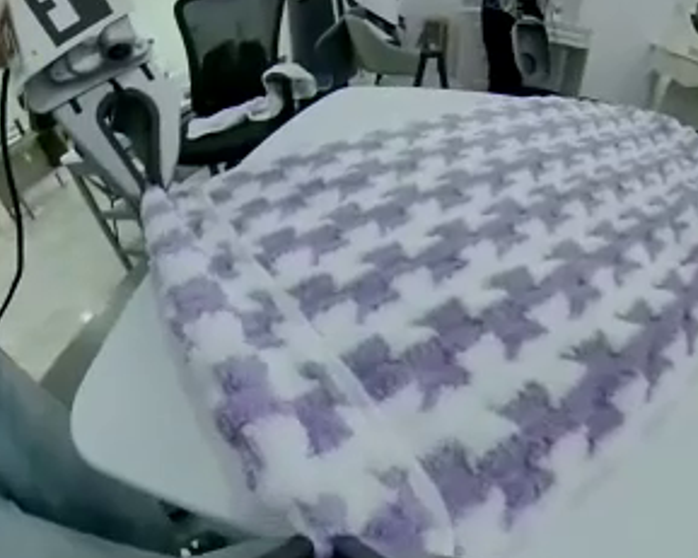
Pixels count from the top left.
What distance is the point at 592,353 from the camera at? Report lengths in cm. Leave out the unit. -> 16.3
Determine whether the point at 638,426 or the point at 510,172 is closer to the camera. -> point at 638,426
How far back from the lens is the point at 530,358? Report lengths in cm. Leave out the unit. -> 16.0
So how much further back is the point at 71,264 than the point at 414,428, then? Report lengths in cm. Leave out the unit. -> 288.6
What distance separates the point at 561,421 from the camera? Report lengths in cm. Leave out the unit. -> 14.2
